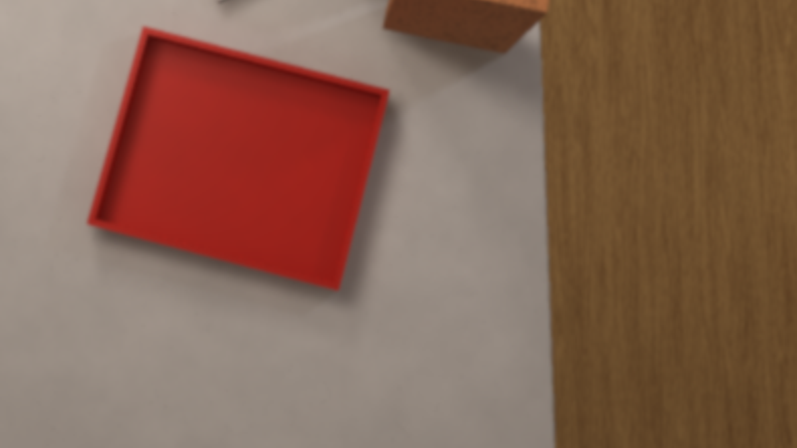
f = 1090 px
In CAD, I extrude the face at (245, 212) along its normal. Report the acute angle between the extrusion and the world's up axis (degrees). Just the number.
0

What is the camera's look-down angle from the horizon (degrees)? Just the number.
85

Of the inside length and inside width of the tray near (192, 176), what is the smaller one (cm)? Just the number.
17.1

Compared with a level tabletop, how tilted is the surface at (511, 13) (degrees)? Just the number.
88

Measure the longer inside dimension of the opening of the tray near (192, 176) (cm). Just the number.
21.6

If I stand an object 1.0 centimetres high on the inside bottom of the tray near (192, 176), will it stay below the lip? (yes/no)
yes

